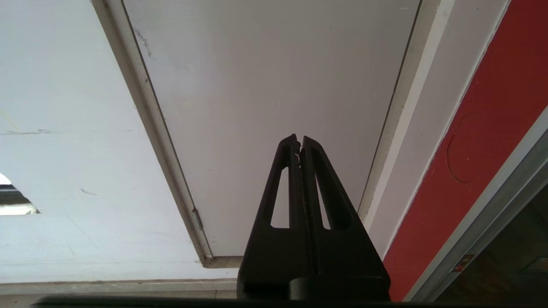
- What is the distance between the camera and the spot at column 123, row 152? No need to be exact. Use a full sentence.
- Measured from the camera, the spot at column 123, row 152 is 65 cm away.
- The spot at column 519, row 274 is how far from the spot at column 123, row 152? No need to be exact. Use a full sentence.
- As the crow flies, the spot at column 123, row 152 to the spot at column 519, row 274 is 101 cm.
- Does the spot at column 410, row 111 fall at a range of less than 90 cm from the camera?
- yes
